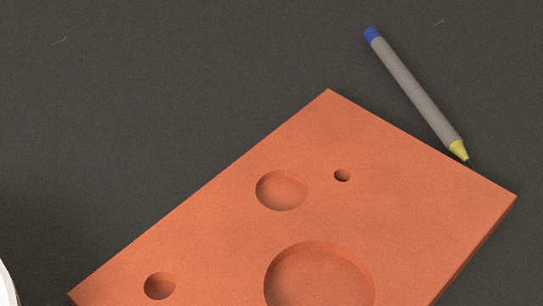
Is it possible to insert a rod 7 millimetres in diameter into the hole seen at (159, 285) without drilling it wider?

Yep.

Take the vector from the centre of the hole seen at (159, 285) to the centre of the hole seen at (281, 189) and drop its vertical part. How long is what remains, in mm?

72

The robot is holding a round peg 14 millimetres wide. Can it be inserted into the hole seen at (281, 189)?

Yep.

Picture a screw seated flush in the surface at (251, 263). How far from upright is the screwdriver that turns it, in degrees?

0

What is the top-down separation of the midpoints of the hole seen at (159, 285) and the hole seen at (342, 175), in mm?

99

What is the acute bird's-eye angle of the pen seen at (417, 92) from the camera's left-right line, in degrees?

71

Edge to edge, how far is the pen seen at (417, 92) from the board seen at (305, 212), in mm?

6

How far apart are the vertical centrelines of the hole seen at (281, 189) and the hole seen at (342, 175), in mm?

30

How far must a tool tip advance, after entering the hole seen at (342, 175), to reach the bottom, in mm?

7

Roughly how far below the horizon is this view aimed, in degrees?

47

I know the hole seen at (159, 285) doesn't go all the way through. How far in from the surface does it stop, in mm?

7

